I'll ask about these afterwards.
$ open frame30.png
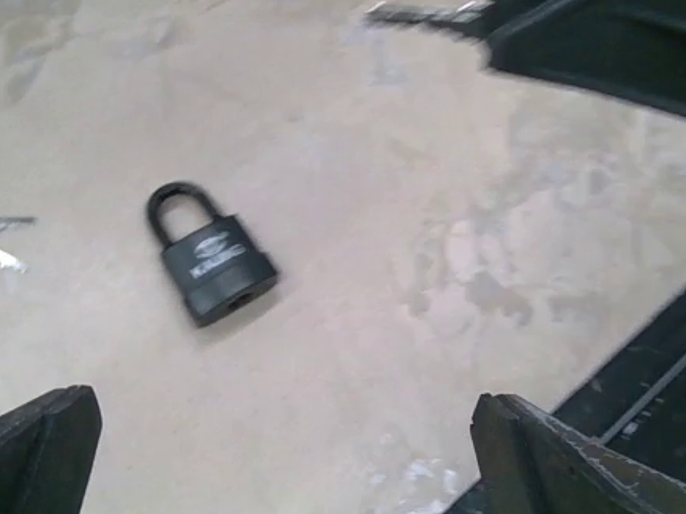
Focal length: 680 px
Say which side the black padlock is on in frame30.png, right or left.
left
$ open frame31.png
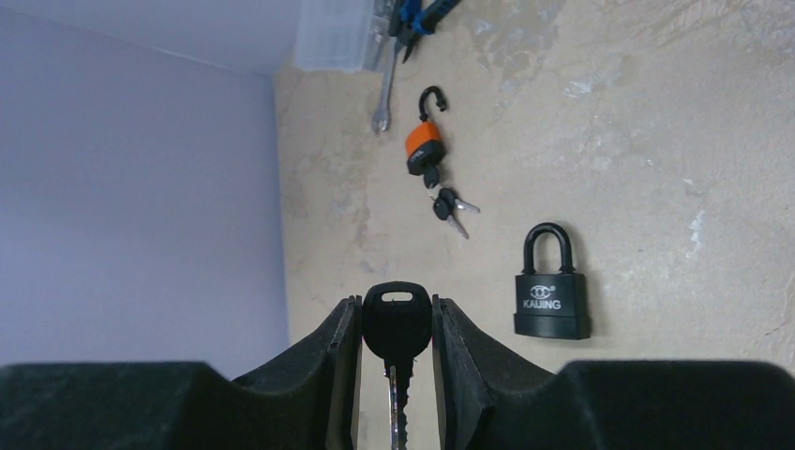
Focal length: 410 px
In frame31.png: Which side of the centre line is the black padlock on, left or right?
right
